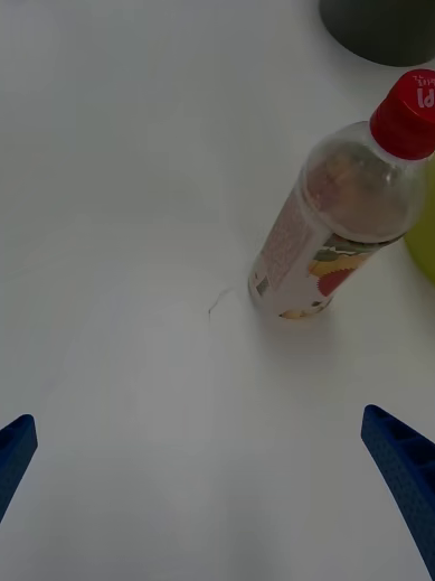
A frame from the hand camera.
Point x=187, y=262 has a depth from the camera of 0.360 meters.
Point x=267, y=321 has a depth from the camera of 0.355 meters.
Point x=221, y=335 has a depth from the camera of 0.343 meters.
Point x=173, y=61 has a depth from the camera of 0.444 meters.
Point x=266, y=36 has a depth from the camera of 0.483 meters.
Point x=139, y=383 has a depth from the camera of 0.316 meters.
